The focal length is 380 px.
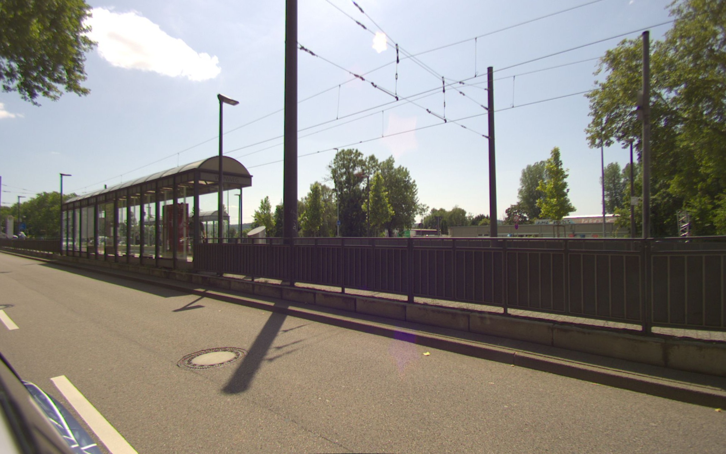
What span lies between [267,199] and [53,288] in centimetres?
5244

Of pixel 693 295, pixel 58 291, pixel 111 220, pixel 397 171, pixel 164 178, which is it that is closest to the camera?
pixel 693 295

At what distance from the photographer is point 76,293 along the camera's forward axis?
965cm

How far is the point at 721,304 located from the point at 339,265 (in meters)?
4.84

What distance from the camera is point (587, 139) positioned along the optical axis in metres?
25.2

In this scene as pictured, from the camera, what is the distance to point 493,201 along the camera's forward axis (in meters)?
17.2

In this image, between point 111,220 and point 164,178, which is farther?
point 111,220

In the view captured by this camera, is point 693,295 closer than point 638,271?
Yes

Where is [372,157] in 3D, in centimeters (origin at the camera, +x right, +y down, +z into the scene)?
(259, -1157, 6563)

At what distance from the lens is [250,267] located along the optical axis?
8.52 meters

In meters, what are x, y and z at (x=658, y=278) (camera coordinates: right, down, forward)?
(2.96, 0.50, 3.71)

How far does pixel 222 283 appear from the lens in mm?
8961

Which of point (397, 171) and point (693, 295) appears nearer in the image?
point (693, 295)

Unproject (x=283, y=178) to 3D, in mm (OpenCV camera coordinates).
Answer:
(-1618, -1016, 8270)

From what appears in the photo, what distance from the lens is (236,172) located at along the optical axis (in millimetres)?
11480

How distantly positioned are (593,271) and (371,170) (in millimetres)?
60774

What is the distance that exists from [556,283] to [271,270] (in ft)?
17.9

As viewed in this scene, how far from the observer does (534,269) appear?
4.47 m

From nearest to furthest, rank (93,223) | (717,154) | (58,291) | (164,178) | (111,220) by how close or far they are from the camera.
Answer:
(58,291)
(164,178)
(111,220)
(93,223)
(717,154)

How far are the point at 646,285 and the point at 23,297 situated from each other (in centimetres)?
1222

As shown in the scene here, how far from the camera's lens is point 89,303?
8074mm

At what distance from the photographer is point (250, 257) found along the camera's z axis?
339 inches

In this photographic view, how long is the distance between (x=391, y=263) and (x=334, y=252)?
1.29m
